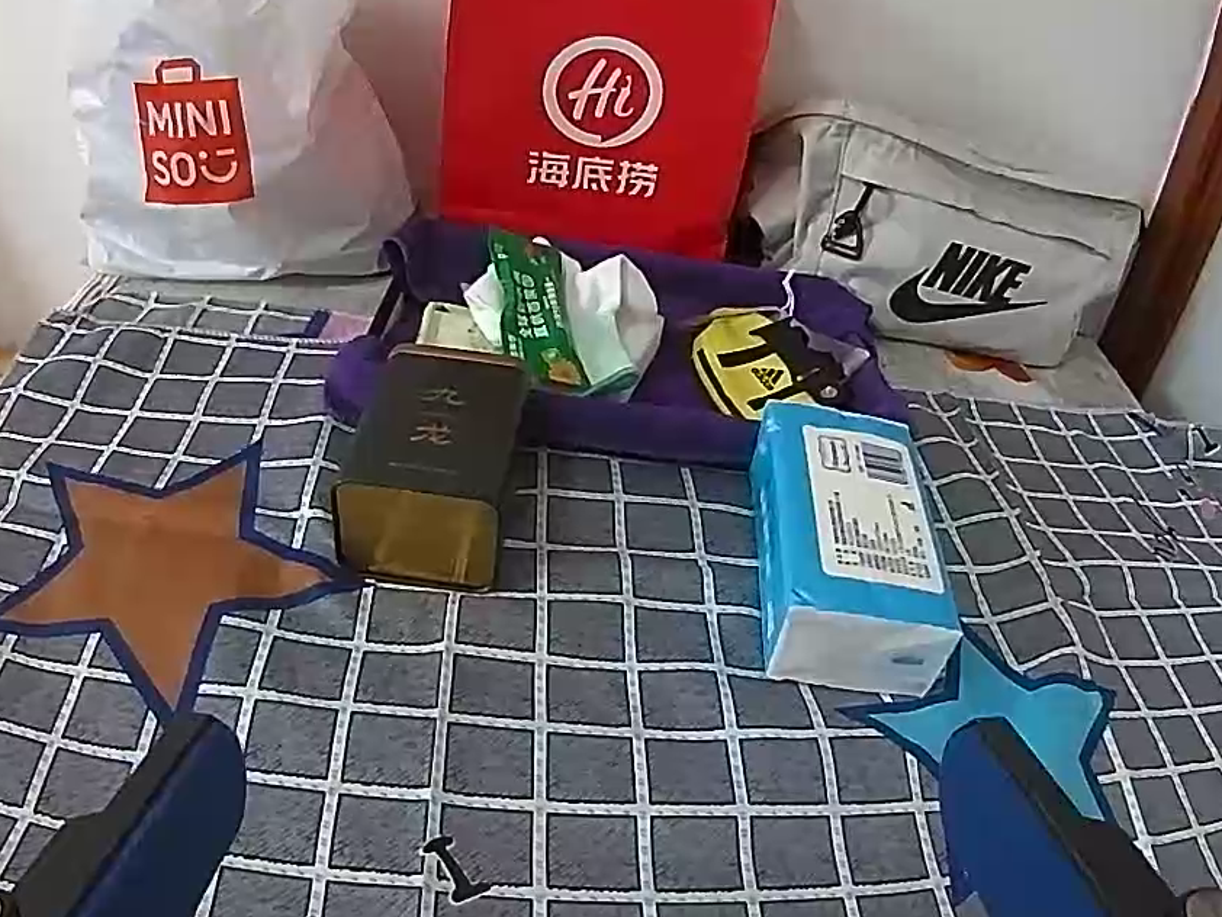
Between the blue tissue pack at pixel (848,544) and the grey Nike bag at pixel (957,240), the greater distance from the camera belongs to the grey Nike bag.
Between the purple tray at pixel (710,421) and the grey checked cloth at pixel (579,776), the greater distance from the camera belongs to the purple tray.
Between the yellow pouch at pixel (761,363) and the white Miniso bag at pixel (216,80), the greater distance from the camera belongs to the yellow pouch.
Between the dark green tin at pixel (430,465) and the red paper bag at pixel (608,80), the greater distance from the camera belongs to the red paper bag.
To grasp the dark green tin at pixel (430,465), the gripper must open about 77 mm.
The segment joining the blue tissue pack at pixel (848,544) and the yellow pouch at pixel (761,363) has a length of 206 mm.
